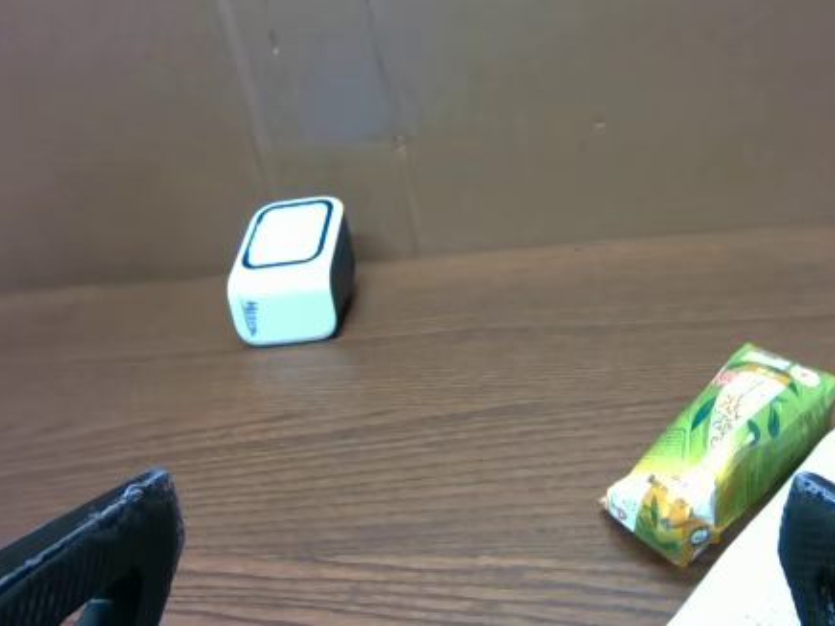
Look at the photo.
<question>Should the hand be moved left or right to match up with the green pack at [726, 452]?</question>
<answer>Right.</answer>
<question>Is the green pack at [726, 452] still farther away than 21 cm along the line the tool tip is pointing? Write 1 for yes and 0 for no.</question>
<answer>0</answer>
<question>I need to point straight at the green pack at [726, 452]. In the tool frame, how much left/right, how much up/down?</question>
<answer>11.2 cm right, 11.7 cm down.</answer>
